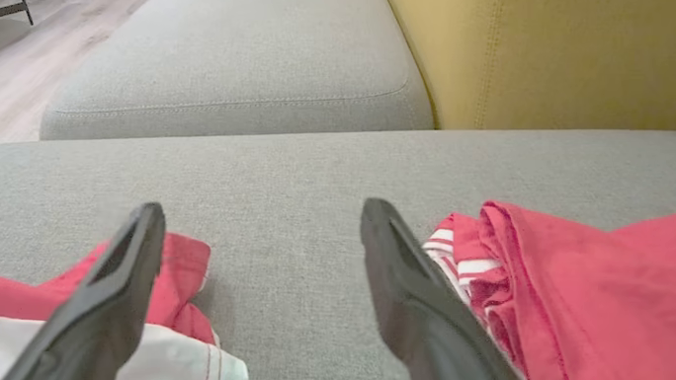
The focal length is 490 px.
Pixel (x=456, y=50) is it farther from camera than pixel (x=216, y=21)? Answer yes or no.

No

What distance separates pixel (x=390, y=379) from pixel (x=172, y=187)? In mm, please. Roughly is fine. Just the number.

230

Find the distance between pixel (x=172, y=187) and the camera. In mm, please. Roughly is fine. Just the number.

382

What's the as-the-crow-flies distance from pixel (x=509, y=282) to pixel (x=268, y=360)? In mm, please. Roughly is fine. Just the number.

125

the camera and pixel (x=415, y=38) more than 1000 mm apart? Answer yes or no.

No

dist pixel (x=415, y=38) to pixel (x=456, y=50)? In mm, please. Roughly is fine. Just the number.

198

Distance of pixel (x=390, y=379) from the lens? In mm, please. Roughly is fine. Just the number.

247

